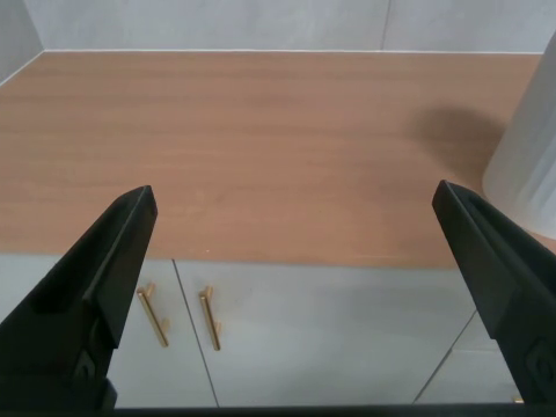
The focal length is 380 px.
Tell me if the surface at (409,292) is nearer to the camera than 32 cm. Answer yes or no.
no
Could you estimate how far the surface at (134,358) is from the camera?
The depth of the surface at (134,358) is 67.1 cm.
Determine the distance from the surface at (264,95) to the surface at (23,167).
The distance from the surface at (264,95) to the surface at (23,167) is 42.2 cm.
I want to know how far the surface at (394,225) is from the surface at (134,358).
The actual distance between the surface at (394,225) and the surface at (134,358) is close to 51.7 cm.
